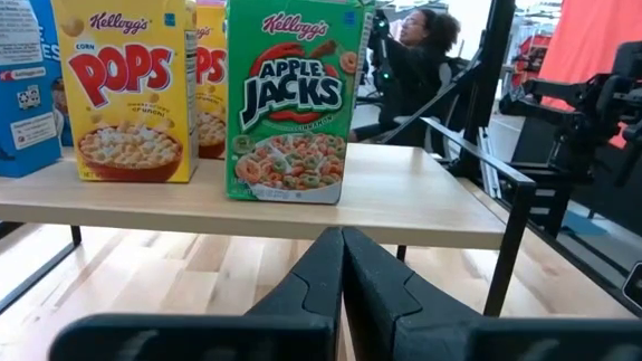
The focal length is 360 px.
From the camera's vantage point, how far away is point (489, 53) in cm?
69.8

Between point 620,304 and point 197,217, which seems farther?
point 620,304

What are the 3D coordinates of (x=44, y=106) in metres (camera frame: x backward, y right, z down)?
(-0.251, -0.198, -0.053)

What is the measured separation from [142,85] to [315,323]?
233mm

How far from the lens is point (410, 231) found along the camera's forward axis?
21.6cm

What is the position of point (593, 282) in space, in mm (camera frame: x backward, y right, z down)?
(-439, 328, 122)

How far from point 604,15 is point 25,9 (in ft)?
12.194

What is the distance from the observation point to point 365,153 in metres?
0.363

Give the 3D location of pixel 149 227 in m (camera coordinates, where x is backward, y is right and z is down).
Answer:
(-0.213, -0.103, 0.028)

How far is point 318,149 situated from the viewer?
0.223 m

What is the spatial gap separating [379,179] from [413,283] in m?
0.225

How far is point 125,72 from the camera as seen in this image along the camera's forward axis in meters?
0.221

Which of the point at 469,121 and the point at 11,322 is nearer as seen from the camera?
the point at 11,322

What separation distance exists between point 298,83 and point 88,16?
13.0 cm

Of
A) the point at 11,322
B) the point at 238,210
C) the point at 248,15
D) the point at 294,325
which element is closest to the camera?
the point at 294,325

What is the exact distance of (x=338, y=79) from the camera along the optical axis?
209mm

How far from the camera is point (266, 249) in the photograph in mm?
453

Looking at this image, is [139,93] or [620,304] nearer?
[139,93]

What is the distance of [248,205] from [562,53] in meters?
3.784

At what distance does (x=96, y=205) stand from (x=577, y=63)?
3718 mm

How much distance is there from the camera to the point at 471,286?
0.411 metres

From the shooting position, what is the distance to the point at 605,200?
306.3cm

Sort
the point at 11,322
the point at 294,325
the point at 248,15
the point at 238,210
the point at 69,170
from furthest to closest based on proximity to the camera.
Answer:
the point at 11,322 → the point at 69,170 → the point at 238,210 → the point at 248,15 → the point at 294,325
